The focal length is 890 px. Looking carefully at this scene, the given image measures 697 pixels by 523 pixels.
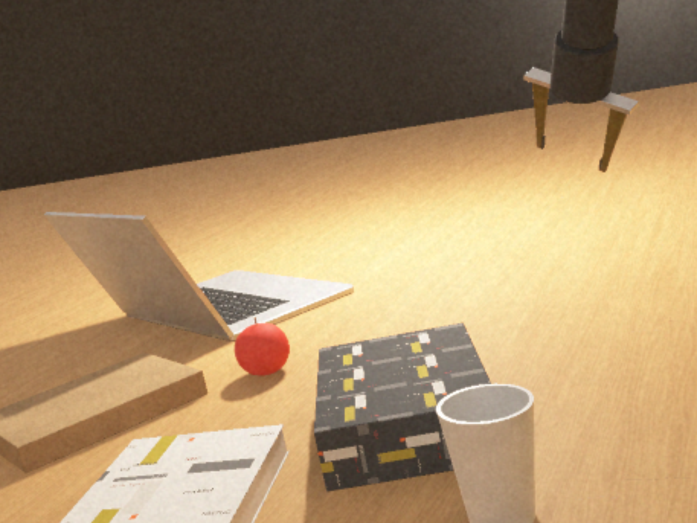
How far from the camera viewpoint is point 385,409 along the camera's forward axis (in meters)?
0.771

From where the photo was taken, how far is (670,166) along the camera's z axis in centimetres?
188.0

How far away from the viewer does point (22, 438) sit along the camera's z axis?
0.942 meters

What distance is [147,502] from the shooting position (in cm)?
74.1

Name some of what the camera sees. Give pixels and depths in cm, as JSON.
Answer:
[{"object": "cup", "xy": [493, 455], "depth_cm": 62.6}, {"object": "box", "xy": [389, 404], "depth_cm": 77.9}, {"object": "laptop", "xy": [171, 290], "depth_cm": 126.9}]

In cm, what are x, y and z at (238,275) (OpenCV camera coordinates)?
(-19.9, 2.6, 160.6)

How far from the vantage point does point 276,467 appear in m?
0.819

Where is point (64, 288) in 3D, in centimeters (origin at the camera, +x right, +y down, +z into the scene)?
(-59.4, 5.8, 184.7)

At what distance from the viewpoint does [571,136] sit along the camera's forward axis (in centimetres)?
258.5

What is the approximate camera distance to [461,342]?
902 mm

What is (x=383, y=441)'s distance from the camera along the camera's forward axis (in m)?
0.753

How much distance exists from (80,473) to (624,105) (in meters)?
0.666

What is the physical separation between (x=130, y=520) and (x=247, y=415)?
0.269 meters
